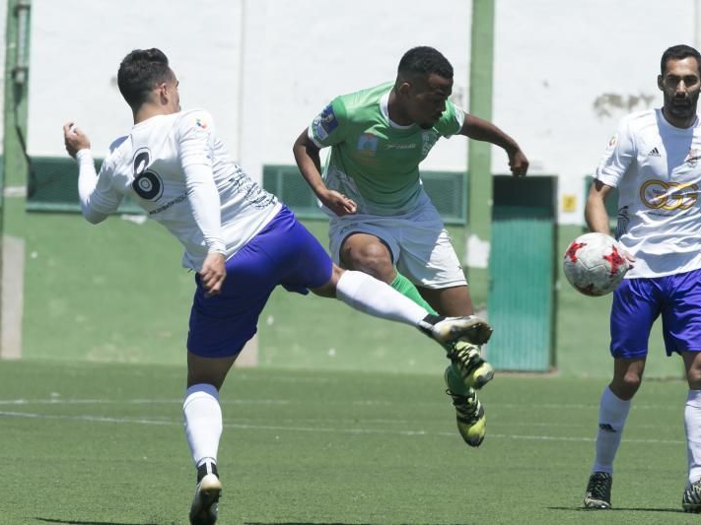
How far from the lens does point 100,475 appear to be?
66.6 ft

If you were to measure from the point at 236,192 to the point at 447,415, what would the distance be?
17.1 meters

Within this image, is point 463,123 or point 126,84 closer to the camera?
point 126,84

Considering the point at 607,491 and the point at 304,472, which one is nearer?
the point at 607,491

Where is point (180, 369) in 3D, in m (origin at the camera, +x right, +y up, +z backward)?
(-2.39, -1.52, -46.50)

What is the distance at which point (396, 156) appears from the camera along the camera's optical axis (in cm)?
1902

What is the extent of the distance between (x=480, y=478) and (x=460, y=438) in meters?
6.00

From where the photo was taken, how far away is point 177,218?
15280 millimetres

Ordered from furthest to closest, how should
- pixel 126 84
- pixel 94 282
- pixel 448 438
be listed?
pixel 94 282
pixel 448 438
pixel 126 84

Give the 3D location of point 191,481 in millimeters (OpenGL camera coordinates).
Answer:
(-960, -1324, -19920)

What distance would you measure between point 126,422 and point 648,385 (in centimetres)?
1861

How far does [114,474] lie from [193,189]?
6.20 meters

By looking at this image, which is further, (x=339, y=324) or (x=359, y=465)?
(x=339, y=324)

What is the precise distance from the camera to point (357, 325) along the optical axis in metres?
50.4

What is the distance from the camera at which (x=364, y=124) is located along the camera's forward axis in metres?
18.9

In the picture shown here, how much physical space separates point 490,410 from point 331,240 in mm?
14201

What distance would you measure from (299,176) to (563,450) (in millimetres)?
25170

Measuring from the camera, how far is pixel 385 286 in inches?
640

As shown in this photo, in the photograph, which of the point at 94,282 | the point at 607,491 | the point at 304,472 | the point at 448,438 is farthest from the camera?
the point at 94,282

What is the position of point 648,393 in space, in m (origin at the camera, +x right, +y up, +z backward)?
(3.79, -1.67, -41.91)

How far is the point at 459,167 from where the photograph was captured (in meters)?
50.5

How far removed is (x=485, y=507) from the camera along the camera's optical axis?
1750 centimetres

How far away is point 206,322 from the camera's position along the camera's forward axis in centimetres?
1558
